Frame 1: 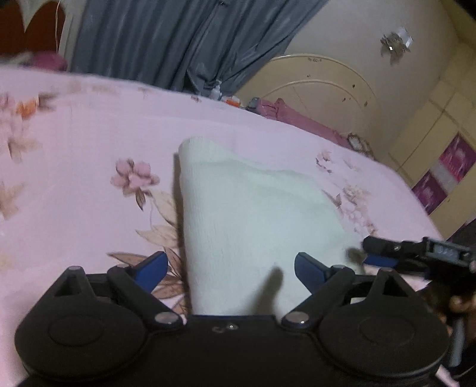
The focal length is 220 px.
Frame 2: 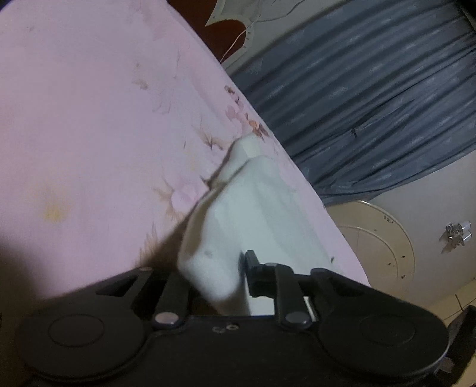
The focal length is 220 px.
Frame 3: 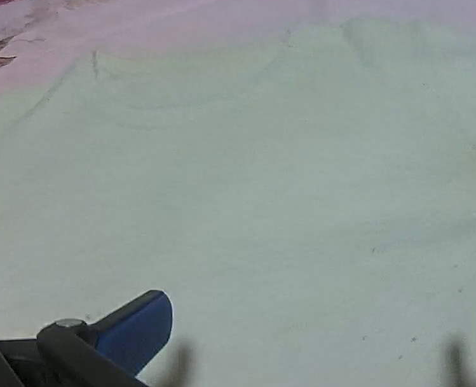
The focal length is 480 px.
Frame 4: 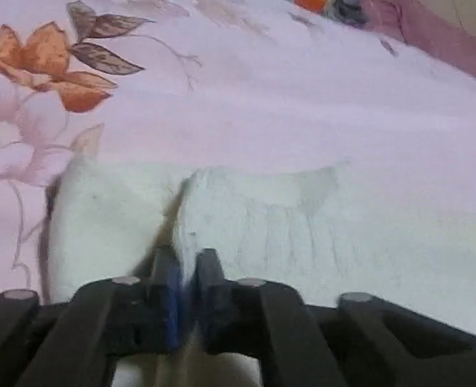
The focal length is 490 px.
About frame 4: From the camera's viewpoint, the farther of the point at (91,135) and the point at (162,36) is the point at (162,36).
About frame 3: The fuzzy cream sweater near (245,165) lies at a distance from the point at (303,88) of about seven centimetres.
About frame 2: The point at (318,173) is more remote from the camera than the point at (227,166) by one hundred thirty-three centimetres.
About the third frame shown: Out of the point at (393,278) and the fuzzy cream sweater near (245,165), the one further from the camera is the fuzzy cream sweater near (245,165).
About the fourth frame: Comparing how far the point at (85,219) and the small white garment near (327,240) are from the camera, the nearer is the point at (85,219).
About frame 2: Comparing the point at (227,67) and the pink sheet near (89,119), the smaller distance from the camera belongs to the pink sheet near (89,119).
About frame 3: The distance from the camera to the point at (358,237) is twenty-one centimetres.
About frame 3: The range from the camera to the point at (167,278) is twenty-one centimetres.
